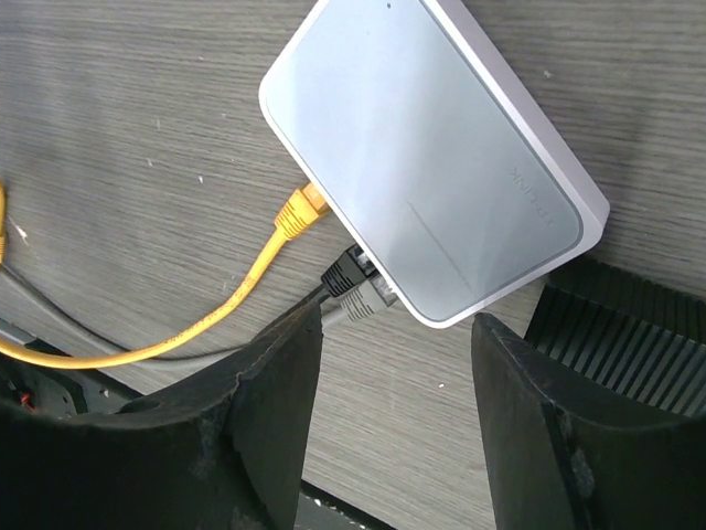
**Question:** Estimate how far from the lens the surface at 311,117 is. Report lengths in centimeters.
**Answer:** 15.7cm

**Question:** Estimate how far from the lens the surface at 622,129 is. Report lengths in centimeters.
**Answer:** 12.8cm

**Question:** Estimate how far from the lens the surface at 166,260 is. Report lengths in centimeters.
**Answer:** 27.2cm

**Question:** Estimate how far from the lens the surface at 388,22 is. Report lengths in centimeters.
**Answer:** 13.1cm

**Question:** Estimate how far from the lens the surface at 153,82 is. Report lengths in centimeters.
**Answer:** 22.4cm

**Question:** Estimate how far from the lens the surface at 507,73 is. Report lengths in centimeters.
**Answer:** 13.1cm

